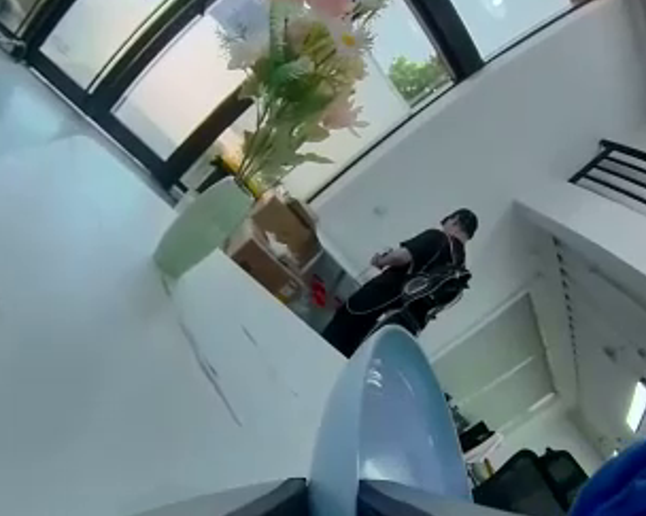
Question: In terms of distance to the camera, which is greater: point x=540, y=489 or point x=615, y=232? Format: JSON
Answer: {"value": "point x=615, y=232"}

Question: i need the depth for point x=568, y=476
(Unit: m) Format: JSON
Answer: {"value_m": 1.01}

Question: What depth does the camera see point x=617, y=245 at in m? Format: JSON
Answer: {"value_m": 1.91}

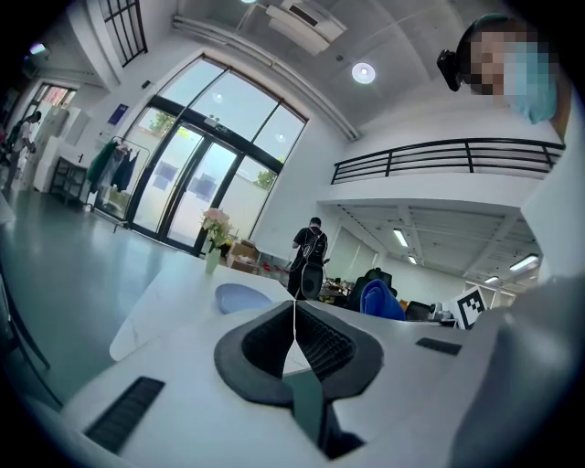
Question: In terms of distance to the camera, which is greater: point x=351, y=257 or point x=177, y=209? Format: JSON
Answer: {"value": "point x=351, y=257"}

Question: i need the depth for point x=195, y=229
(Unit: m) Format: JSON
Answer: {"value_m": 2.48}

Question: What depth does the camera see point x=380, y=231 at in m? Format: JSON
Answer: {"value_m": 4.18}

